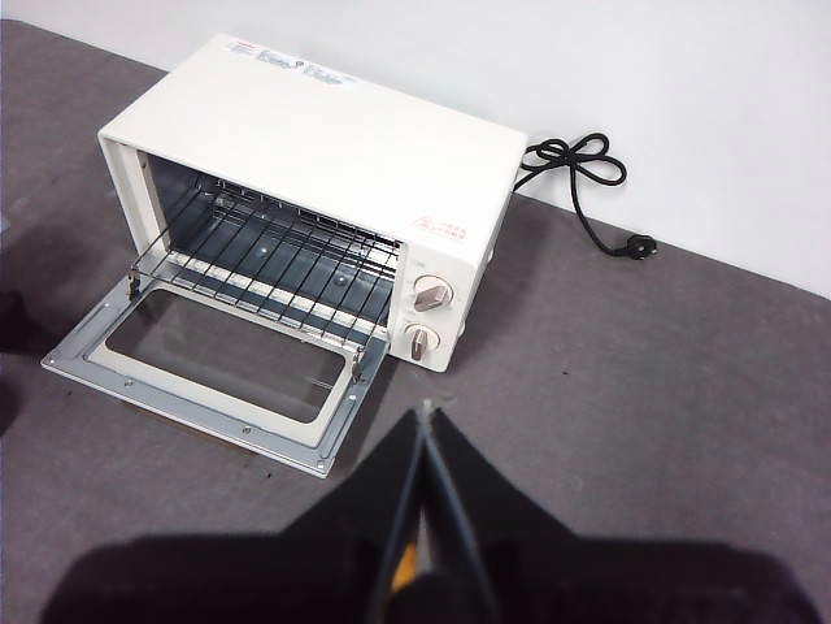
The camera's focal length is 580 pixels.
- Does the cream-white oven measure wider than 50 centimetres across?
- No
